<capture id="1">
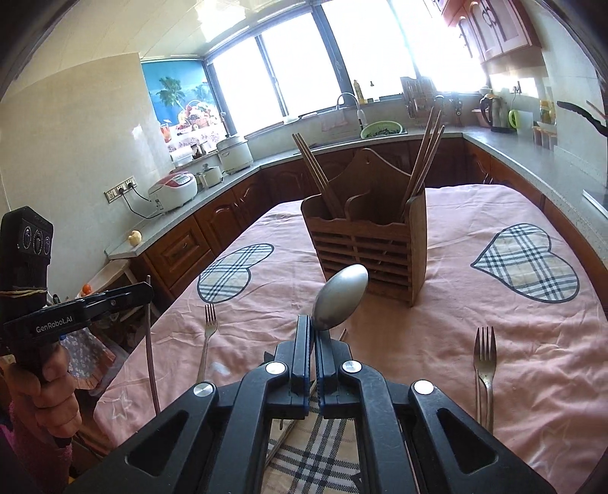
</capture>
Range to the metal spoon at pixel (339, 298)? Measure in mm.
106 millimeters

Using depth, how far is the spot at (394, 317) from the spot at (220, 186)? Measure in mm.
1487 millimeters

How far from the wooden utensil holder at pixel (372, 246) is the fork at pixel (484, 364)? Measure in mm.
190 millimeters

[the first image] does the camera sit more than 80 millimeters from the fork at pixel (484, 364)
Yes

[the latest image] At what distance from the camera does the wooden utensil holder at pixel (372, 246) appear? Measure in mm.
267 millimeters

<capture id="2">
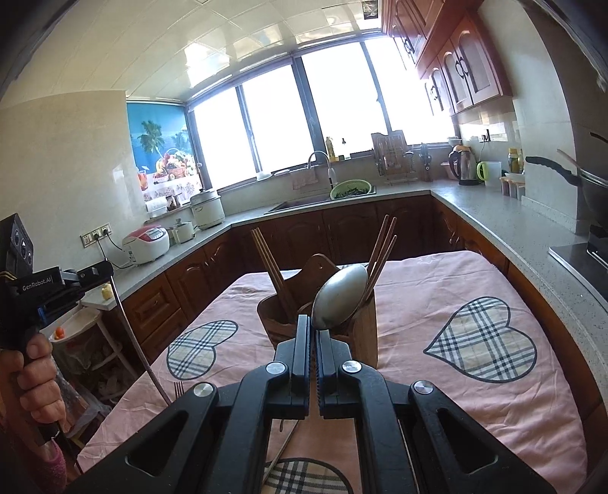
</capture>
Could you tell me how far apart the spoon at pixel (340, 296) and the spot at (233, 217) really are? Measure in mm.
2026 millimeters

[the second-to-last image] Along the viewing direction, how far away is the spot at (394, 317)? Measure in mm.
276 millimeters

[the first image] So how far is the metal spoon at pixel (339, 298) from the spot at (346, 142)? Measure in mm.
1537 millimeters

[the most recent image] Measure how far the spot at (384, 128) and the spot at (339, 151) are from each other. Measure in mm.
491 millimeters

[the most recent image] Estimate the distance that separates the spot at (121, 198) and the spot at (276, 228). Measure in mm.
1252 millimeters

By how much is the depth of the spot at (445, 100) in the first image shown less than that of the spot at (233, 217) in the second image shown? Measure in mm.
806 millimeters

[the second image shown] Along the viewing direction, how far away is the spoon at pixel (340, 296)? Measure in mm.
109 millimeters

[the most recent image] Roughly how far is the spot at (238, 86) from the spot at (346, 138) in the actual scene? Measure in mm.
1311 millimeters

